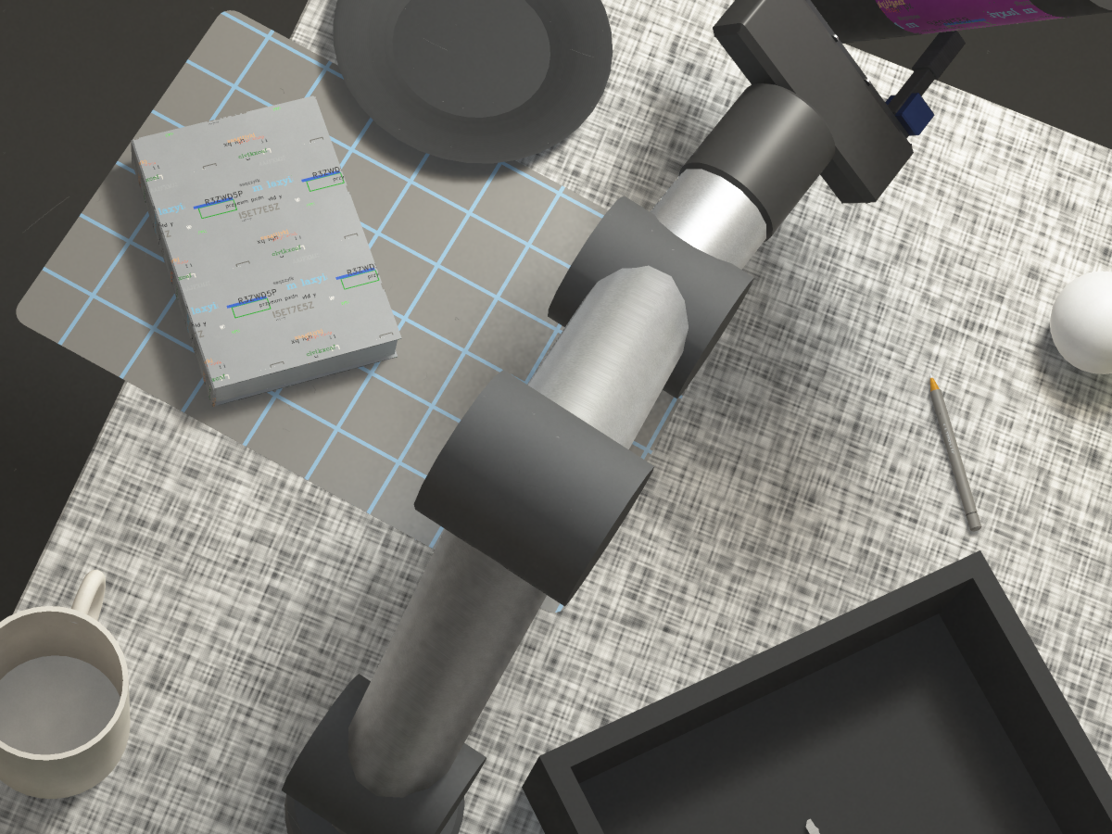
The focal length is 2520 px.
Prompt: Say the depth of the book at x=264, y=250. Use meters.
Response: The depth at the book at x=264, y=250 is 1.57m.

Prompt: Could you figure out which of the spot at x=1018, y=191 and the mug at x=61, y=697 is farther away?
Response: In terms of distance to the camera, between the spot at x=1018, y=191 and the mug at x=61, y=697 the larger belongs to the spot at x=1018, y=191.

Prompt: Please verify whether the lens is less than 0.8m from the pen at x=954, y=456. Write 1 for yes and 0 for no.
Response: 0

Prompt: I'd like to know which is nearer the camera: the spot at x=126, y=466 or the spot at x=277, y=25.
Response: Of the spot at x=277, y=25 and the spot at x=126, y=466, the one nearer the lens is the spot at x=126, y=466.

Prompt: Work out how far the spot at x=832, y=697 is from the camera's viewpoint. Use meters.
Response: From the viewpoint of this photo, the spot at x=832, y=697 is 1.54m away.

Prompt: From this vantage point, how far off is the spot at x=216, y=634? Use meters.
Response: Looking through the camera, the spot at x=216, y=634 is about 1.50m away.

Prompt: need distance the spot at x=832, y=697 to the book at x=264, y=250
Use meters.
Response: In the real scene, the spot at x=832, y=697 and the book at x=264, y=250 are separated by 0.45m, point to point.

